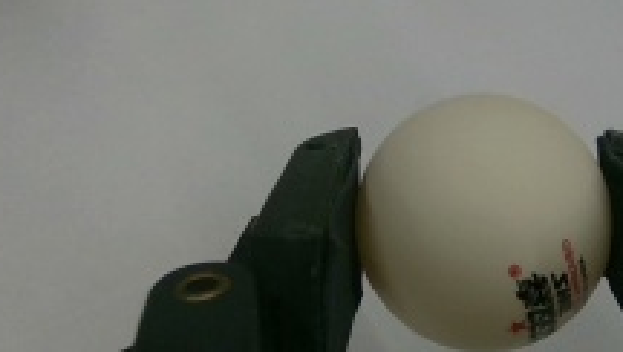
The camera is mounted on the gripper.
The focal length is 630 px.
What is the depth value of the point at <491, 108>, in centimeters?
Roughly 7.7 centimeters from the viewpoint.
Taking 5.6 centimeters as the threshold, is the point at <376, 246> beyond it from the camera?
yes
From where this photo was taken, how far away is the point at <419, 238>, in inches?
About 2.8 inches.
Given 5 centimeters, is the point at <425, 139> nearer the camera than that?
no
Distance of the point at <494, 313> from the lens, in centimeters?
6.8 centimeters or so.
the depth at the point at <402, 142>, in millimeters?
I'd estimate 80 millimeters.
